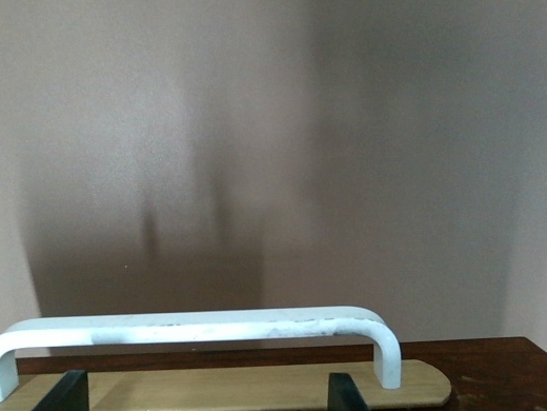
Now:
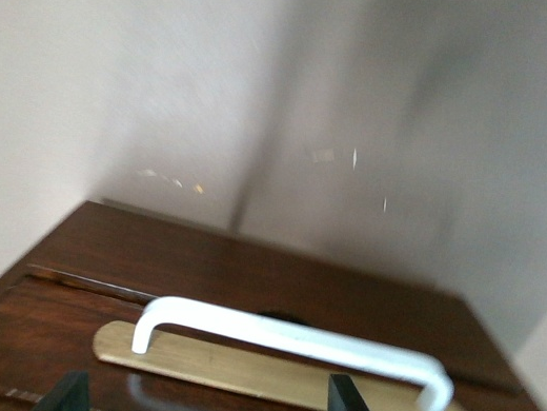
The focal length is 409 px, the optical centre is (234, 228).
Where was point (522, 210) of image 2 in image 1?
[442, 322]
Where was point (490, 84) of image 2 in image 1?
[351, 229]
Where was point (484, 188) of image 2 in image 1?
[394, 315]
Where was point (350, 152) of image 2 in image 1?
hidden
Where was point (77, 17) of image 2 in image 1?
out of view
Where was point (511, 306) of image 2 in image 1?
out of view
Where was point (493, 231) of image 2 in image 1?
hidden
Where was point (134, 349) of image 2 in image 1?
moved
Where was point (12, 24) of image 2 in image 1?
out of view
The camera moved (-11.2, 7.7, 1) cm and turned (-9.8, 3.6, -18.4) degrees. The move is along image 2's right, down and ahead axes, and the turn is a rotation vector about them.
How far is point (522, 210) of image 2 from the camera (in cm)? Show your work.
In image 1: (442, 322)
Lens distortion: small
With the camera's turn undone = (442, 322) rotated by (9.8, -3.6, 18.4) degrees = (378, 303)
Shift in x = 378 − 522 = -144 px
Pixels from centre = 378 − 234 = 144 px
Depth = (focal length × move right − pixels from centre × move ahead) / shift = (409 × (-11.2) − 144 × 1) / (-144) = (-4580.8 − 144) / (-144) = -4724.8 / (-144) = 32.8 cm
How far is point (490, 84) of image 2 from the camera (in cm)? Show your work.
In image 1: (351, 229)
Lens distortion: small
With the camera's turn undone = (351, 229) rotated by (9.8, -3.6, 18.4) degrees = (330, 193)
Shift in x = 330 − 490 = -160 px
Pixels from centre = 330 − 234 = 96 px
Depth = (focal length × move right − pixels from centre × move ahead) / shift = (409 × (-11.2) − 96 × 1) / (-160) = (-4580.8 − 96) / (-160) = -4676.8 / (-160) = 29.2 cm
